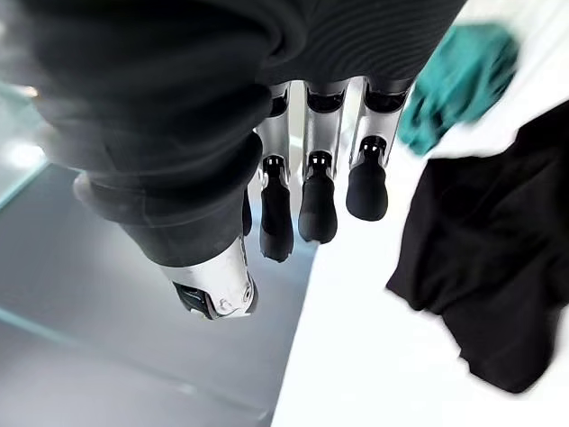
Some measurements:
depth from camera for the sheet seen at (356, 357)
50.2 cm
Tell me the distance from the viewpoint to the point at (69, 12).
3.3 cm
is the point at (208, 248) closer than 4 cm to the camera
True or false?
False
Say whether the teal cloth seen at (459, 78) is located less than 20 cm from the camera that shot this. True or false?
False
